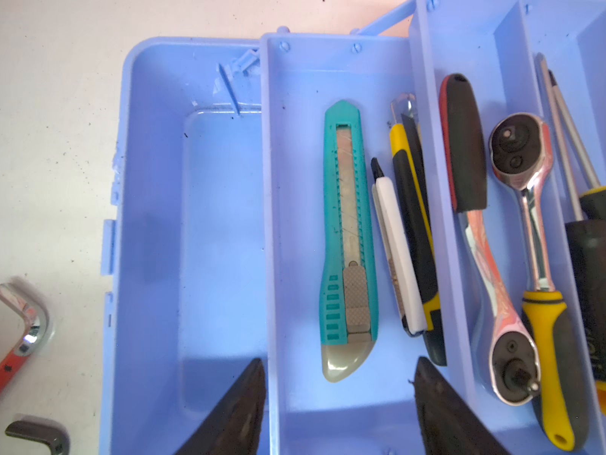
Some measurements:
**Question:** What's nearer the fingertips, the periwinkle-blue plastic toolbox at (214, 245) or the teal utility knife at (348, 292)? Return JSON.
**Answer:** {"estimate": "teal utility knife"}

